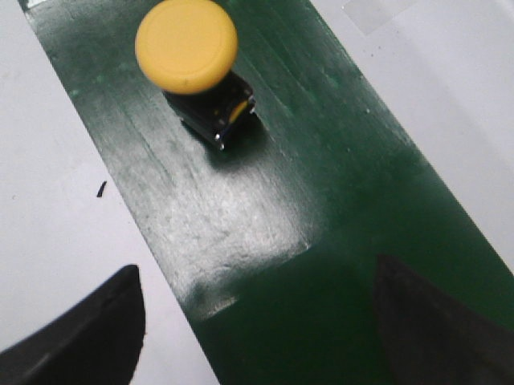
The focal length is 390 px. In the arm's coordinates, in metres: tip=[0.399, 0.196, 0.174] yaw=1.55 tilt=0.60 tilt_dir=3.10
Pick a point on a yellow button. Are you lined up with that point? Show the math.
Yellow button: at (186, 39)
Where the gripper would land if it went straight down: (262, 287)
Offset right in the picture ≈ -0.026 m
Offset up in the picture ≈ 0.089 m
Picture right, in the arm's axes = (cos(yaw), sin(yaw)) = (cos(1.55), sin(1.55)) = (0.021, 1.000)
Picture up, in the arm's axes = (-sin(yaw), cos(yaw)) = (-1.000, 0.021)
Move = offset right * picture right + offset up * picture up = -0.026 * (0.021, 1.000) + 0.089 * (-1.000, 0.021) = (-0.090, -0.024) m
Goal = tip + move = (0.399, 0.196) + (-0.090, -0.024) = (0.309, 0.172) m
Distance to move = sqrt((-0.090)^2 + (-0.024)^2) = 0.093 m
Lined up (within 0.02 m)? 0.093 >= 0.02, so no
